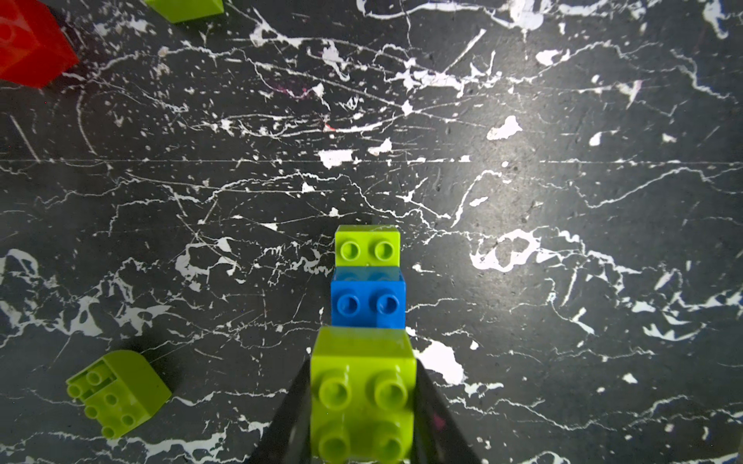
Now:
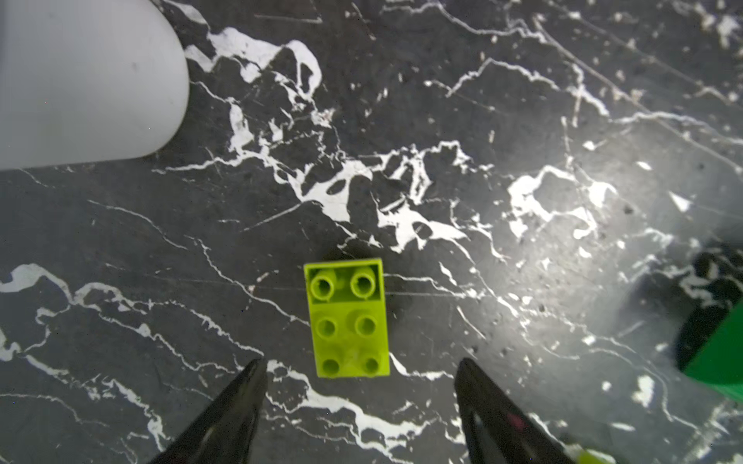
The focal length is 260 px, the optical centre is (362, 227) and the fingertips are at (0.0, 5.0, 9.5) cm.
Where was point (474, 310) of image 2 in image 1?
[205, 346]
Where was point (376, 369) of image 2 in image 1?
[132, 420]
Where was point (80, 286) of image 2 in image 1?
out of view
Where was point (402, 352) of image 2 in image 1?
[183, 392]
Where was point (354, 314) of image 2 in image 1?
[101, 396]
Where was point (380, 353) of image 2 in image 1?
[129, 410]
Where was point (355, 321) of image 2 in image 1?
[103, 400]
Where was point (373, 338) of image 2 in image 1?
[118, 404]
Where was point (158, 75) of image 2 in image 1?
out of view
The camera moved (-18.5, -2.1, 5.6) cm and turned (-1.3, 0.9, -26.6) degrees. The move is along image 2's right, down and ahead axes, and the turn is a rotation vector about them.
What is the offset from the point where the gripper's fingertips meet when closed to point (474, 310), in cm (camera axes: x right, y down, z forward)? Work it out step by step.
In image 1: (205, 346)
Lens distortion: small
Without the rotation = (205, 346) rotated by (1.3, -0.9, 26.6) degrees = (165, 257)
Disparity in x = 165 - 474 = -309 px
Pixels from centre = 165 - 362 = -197 px
Depth = (focal length * move right - pixels from centre * move ahead) / disparity = (260 * (-18.5) - (-197) * 5.6) / (-309) = (-4810 - (-1103.2)) / (-309) = -3706.8 / (-309) = 12.0 cm
Right of the camera ≈ 5.2 cm
Down from the camera ≈ 3.6 cm
From the fingertips = (right, down, depth) - fingertips = (5.2, 3.6, 12.0) - (0.0, 5.0, 9.5) = (5.2, -1.4, 2.5) cm
Is that point where the fingertips would close? no
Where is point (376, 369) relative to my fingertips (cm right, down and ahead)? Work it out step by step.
In image 1: (132, 420)
Lens distortion: small
Without the rotation = (132, 420) rotated by (1.3, -0.9, 26.6) degrees = (66, 290)
Disparity in x = 66 - 376 = -310 px
Pixels from centre = 66 - 362 = -296 px
Depth = (focal length * move right - pixels from centre * move ahead) / disparity = (260 * (-18.5) - (-296) * 5.6) / (-310) = (-4810 - (-1657.6)) / (-310) = -3152.4 / (-310) = 10.2 cm
Right of the camera ≈ 0.5 cm
Down from the camera ≈ 5.2 cm
From the fingertips = (right, down, depth) - fingertips = (0.5, 5.2, 10.2) - (0.0, 5.0, 9.5) = (0.5, 0.2, 0.7) cm
Is that point where the fingertips would close? maybe
